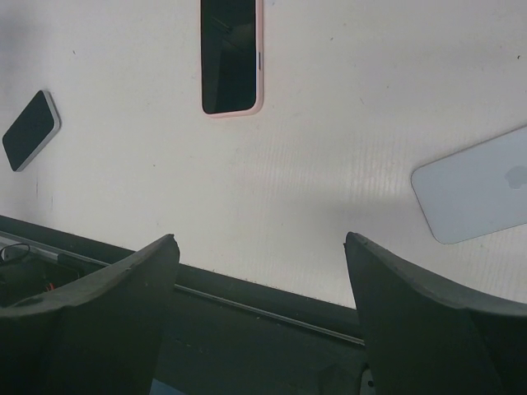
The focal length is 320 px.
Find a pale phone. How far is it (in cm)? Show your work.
Position in the image: (471, 192)
Edges: (466, 149), (498, 231)
Span in pixels = √((498 - 466)² + (231 - 149)²) = 88 px
Physical span ≈ 7.1 cm
Distance from the camera = focal length · physical span / span in pixels = 320 · 7.1 / 88 = 25.8 cm
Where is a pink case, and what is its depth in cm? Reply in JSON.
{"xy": [258, 103], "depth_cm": 33.9}
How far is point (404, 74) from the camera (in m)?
0.28
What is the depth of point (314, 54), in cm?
31.6
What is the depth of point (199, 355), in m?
0.39
